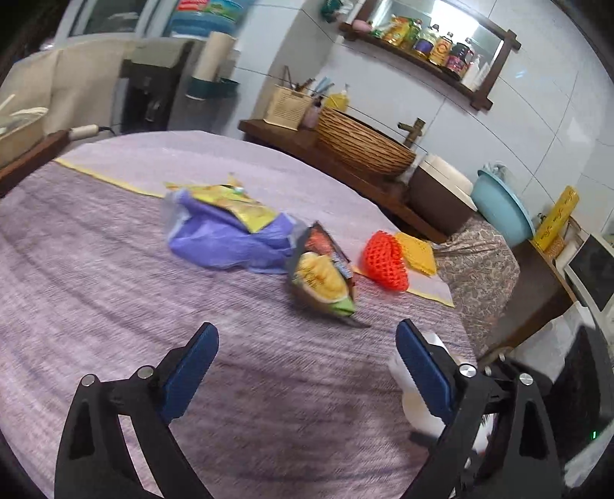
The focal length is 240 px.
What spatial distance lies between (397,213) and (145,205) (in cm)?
64.4

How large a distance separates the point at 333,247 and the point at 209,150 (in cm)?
32.9

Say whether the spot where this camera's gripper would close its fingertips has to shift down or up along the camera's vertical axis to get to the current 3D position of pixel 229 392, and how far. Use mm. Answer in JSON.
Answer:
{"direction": "down", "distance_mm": 63}

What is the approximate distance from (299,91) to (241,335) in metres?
0.869

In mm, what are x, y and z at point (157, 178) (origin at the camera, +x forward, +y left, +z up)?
(271, 214, 111)

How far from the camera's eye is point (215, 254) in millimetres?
203

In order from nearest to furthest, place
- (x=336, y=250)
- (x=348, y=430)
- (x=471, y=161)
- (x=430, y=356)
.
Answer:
1. (x=430, y=356)
2. (x=348, y=430)
3. (x=336, y=250)
4. (x=471, y=161)

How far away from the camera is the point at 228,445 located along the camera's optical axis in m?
0.114

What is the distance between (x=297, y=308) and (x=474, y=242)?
0.665 metres

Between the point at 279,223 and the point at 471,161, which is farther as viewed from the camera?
the point at 471,161

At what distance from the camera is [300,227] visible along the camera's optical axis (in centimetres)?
25.2

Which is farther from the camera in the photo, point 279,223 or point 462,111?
point 462,111

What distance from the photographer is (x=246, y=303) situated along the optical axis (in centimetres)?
20.7

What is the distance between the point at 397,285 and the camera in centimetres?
29.3

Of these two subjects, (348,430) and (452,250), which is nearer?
(348,430)

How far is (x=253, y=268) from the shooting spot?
0.236 meters

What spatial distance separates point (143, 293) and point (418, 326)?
1.051ft

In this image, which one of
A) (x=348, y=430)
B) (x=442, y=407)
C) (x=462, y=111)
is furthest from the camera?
(x=462, y=111)

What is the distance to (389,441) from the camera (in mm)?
154

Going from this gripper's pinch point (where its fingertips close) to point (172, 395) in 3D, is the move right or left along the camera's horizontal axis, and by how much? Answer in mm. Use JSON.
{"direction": "left", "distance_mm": 47}

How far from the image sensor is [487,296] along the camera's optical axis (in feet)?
2.157

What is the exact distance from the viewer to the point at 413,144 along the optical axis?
2.860 ft

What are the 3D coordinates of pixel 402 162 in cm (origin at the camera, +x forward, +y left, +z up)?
(68.2, -31.0, 31.0)

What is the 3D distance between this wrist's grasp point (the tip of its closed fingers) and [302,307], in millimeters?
103

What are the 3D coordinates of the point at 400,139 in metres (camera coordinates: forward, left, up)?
(0.938, -0.432, 0.547)

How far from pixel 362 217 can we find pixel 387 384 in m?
0.318

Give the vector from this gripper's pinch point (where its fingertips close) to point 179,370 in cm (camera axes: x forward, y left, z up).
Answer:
(-5.9, 4.8, -0.8)
